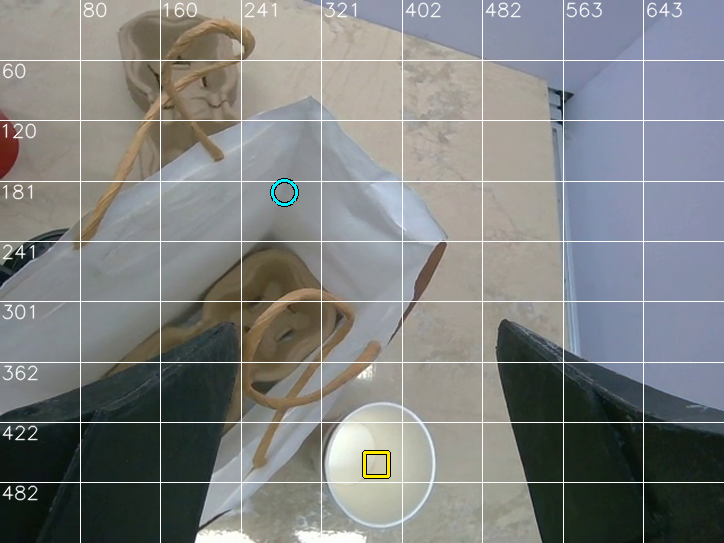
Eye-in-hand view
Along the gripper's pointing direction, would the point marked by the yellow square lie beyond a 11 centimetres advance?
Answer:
no
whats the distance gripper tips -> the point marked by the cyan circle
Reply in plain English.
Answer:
22.0 centimetres in a straight line.
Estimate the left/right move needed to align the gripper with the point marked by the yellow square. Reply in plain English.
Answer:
Just about 0.6 centimetres to the right.
